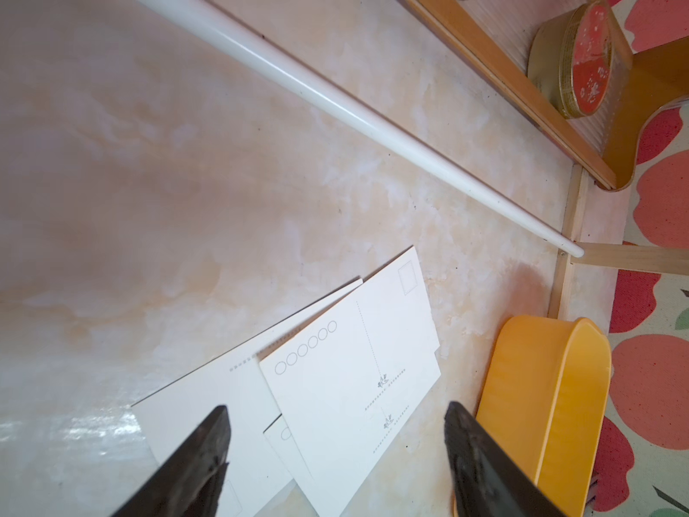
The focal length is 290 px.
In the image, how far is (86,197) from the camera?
11.7cm

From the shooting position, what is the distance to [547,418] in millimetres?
252

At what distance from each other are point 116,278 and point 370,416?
7.33 inches

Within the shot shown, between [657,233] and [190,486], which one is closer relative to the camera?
[190,486]

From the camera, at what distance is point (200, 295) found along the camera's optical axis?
146mm

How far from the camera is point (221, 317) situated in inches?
6.01

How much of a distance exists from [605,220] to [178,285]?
649mm

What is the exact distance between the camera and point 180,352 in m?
0.143

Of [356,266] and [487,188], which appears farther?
[487,188]

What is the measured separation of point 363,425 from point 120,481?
0.148 meters

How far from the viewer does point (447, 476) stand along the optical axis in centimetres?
29.0

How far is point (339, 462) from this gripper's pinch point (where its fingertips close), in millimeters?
142

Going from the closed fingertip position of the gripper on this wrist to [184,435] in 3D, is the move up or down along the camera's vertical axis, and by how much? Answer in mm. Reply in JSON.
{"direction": "down", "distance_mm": 36}

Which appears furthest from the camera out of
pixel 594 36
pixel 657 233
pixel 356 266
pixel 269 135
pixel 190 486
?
pixel 657 233

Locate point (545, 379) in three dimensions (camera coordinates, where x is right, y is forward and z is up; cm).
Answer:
(17.8, 26.4, -10.0)

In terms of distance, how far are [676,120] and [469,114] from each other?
0.677m

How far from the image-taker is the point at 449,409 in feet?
0.306

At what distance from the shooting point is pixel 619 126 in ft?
1.460

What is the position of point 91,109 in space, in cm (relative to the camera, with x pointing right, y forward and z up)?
(-10.5, 11.5, 5.8)

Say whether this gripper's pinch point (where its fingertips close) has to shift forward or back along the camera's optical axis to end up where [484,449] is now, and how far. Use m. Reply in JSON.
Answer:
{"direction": "back", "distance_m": 0.021}

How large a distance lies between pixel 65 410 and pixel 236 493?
98mm

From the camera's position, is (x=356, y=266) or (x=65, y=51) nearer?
(x=65, y=51)

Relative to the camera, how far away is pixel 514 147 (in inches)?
12.26

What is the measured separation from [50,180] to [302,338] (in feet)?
0.449

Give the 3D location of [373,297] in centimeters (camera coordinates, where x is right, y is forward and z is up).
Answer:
(2.1, 21.3, -2.6)

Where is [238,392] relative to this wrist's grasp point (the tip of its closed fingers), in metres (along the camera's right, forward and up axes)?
(-0.056, 0.065, -0.021)

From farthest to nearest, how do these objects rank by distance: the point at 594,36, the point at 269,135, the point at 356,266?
the point at 594,36 → the point at 356,266 → the point at 269,135
